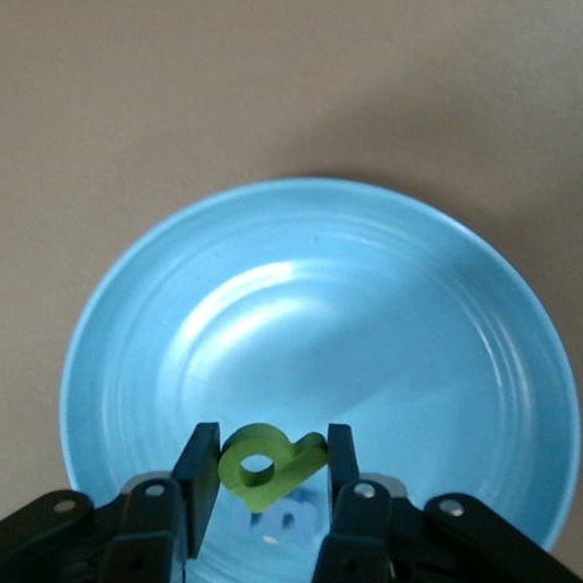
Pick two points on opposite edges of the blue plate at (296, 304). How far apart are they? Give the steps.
Actual size ≈ 18.5 cm
Edges: (76, 328), (571, 375)
Apparent size = √((571 − 76)² + (375 − 328)²) = 497 px
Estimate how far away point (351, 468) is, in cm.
13.2
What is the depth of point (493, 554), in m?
0.09
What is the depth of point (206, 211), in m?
0.18
